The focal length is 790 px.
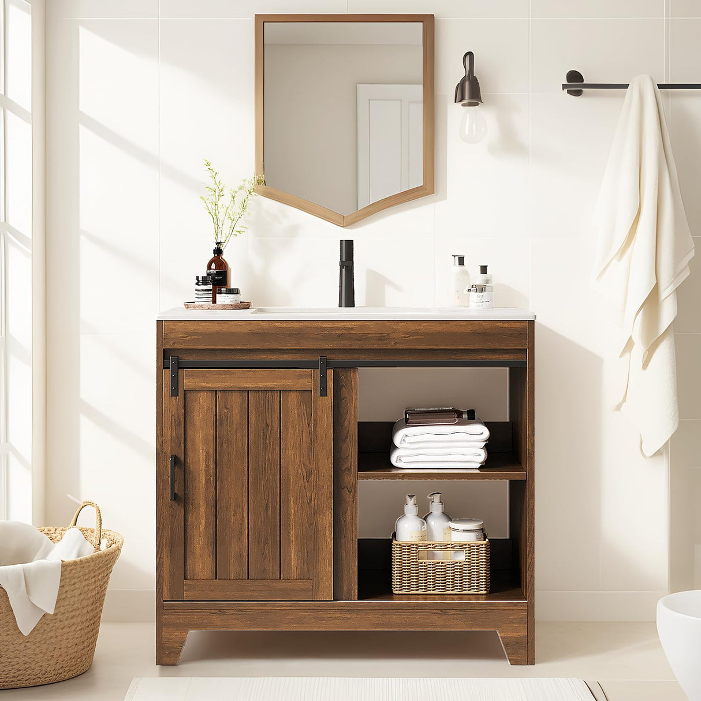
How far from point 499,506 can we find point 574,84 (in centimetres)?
136

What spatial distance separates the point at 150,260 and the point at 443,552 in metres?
1.30

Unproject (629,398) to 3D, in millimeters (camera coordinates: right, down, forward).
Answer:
(881, 150, 2479)

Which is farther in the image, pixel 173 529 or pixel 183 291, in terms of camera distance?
pixel 183 291

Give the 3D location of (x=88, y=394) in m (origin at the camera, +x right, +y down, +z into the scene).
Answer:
(-0.85, 0.14, 2.56)

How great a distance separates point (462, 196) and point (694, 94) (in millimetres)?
803

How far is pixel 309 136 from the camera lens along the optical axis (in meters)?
2.50

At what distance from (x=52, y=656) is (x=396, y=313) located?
1.27 metres

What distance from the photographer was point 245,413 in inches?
83.7

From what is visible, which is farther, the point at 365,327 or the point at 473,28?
the point at 473,28

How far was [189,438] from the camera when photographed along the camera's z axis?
2.13 m

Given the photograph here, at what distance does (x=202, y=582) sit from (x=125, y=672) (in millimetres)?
339

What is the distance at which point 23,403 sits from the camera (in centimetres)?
246

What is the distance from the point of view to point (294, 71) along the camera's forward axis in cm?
249

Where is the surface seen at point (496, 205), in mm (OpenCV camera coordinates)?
(470, -467, 2535)

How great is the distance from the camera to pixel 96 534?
2.22 metres

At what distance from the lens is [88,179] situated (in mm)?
2531

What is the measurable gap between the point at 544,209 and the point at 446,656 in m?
1.40

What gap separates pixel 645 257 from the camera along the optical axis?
2.35 metres

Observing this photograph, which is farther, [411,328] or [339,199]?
[339,199]

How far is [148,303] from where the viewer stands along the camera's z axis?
2.55m
